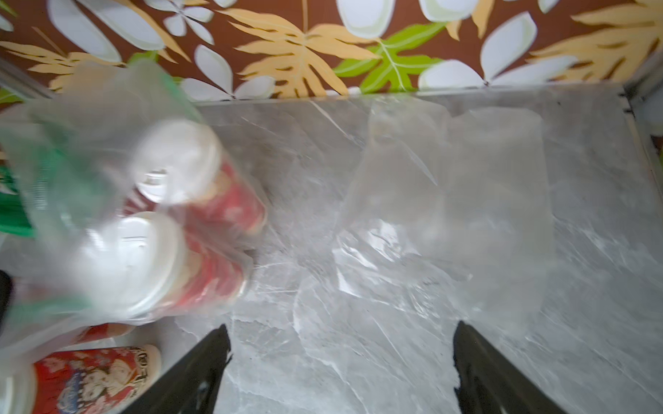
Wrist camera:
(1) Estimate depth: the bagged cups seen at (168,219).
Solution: Roughly 23.8 cm from the viewpoint.
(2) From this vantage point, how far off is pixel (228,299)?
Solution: That's 34.1 cm.
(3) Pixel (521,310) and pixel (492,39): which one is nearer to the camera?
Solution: Pixel (521,310), it seems.
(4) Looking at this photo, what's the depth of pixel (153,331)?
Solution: It's roughly 38.6 cm from the lens.
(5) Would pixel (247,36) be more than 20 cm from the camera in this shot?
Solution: Yes.
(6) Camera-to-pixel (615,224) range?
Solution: 31.4 cm from the camera.
